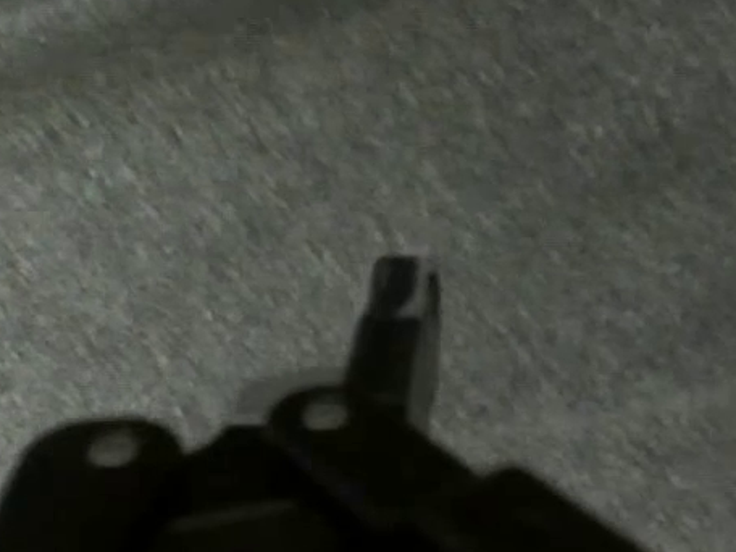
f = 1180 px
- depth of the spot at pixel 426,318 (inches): 5.5
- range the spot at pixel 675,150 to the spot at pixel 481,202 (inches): 1.7
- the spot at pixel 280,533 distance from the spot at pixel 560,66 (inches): 5.9
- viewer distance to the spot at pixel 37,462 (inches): 4.4
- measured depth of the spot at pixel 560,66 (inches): 9.5
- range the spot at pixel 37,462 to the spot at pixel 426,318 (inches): 1.8
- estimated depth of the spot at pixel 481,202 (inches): 9.9
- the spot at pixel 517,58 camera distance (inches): 9.5
